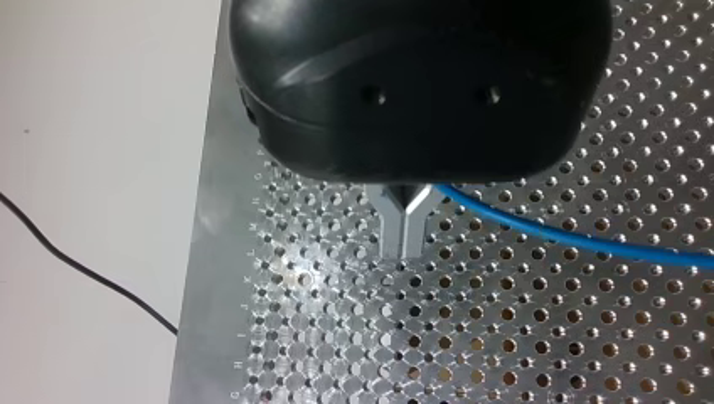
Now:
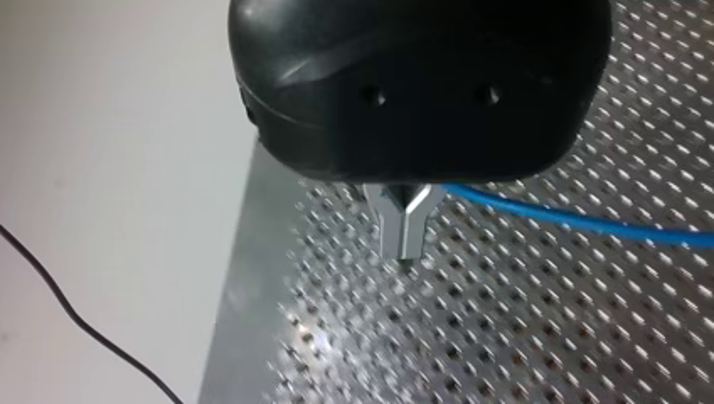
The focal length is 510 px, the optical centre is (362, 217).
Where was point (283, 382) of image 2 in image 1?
[258, 320]
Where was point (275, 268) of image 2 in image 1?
[241, 214]
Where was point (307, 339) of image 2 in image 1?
[277, 278]
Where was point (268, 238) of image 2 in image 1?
[232, 185]
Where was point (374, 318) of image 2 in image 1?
[340, 254]
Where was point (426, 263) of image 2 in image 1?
hidden
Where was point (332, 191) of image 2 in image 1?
hidden
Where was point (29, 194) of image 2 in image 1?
out of view
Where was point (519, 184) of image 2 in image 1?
hidden
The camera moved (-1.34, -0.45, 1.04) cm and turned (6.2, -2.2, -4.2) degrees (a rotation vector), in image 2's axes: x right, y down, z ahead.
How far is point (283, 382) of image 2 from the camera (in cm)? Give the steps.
Same point in image 1: (258, 320)
Lens distortion: small
With the camera's turn undone = (258, 320) rotated by (-6.2, 2.2, 4.2) degrees = (266, 370)
Parallax in x = 266 − 283 = -17 px
Pixels from centre = 266 − 362 = -96 px
Depth = (focal length × move right − pixels from centre × move ahead) / parallax = (510 × (-1.34) − (-96) × 1.04) / (-17) = (-683.4 − (-99.84)) / (-17) = -583.56 / (-17) = 34.3 cm
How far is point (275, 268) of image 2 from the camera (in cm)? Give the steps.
Same point in image 1: (241, 214)
Lens distortion: small
With the camera's turn undone = (241, 214) rotated by (-6.2, 2.2, 4.2) degrees = (260, 261)
Parallax in x = 260 − 275 = -15 px
Pixels from centre = 260 − 362 = -102 px
Depth = (focal length × move right − pixels from centre × move ahead) / parallax = (510 × (-1.34) − (-102) × 1.04) / (-15) = (-683.4 − (-106.08)) / (-15) = -577.32 / (-15) = 38.5 cm
